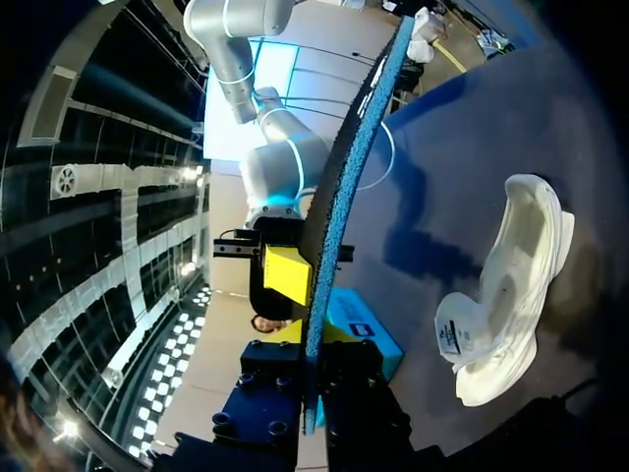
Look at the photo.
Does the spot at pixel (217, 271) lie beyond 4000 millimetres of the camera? no
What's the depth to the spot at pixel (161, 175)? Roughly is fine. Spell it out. four thousand two hundred nineteen millimetres
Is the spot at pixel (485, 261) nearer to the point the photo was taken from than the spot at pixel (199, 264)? yes
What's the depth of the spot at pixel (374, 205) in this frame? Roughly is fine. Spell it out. six hundred seventy-five millimetres
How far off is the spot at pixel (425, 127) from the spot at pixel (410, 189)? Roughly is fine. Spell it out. one hundred seventy-three millimetres
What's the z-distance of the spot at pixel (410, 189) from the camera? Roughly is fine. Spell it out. four hundred seventy-eight millimetres
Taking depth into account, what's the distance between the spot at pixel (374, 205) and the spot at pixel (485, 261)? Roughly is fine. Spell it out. four hundred sixty-four millimetres
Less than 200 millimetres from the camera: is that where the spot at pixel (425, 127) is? no
